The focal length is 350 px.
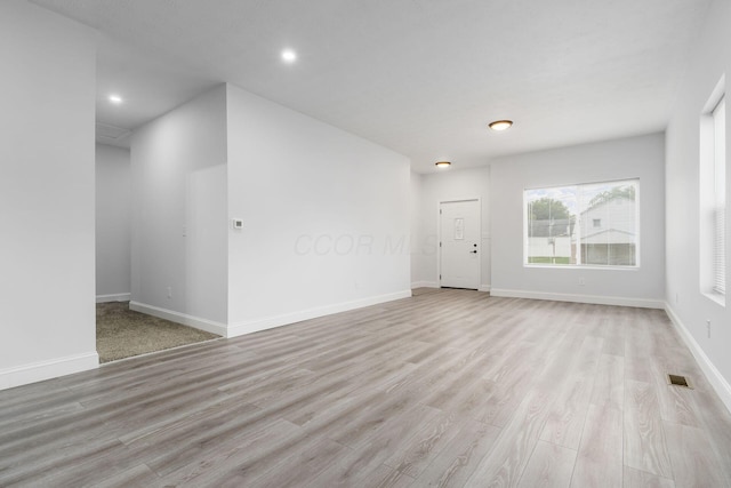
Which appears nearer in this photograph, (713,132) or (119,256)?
(713,132)

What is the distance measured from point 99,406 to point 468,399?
241 cm

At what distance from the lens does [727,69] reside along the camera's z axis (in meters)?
2.31

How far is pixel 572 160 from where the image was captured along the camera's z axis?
258 inches

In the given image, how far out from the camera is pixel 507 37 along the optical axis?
3129 mm

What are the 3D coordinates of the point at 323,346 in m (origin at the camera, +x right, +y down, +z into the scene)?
(-0.43, 1.06, 3.59)

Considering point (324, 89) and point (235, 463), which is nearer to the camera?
point (235, 463)

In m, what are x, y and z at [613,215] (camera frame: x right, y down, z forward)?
(4.46, -0.51, 6.27)

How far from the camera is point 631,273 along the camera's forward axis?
6004mm

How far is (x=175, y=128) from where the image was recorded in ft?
15.7

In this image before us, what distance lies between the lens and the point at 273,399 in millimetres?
2344

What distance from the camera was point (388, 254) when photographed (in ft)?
22.4

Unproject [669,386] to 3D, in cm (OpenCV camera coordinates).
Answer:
(225, 106, 259)

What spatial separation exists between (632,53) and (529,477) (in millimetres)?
3885

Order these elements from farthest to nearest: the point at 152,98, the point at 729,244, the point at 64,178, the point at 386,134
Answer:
1. the point at 386,134
2. the point at 152,98
3. the point at 64,178
4. the point at 729,244

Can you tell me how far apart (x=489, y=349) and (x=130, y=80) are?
491 cm

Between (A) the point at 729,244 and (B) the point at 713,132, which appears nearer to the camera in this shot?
(A) the point at 729,244

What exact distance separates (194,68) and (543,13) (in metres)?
3.34

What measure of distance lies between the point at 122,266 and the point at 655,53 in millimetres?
8587

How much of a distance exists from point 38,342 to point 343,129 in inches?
179

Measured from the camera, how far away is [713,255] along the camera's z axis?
309 cm

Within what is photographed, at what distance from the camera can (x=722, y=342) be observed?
2422 mm

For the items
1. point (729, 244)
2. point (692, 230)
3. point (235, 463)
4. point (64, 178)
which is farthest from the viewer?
point (692, 230)
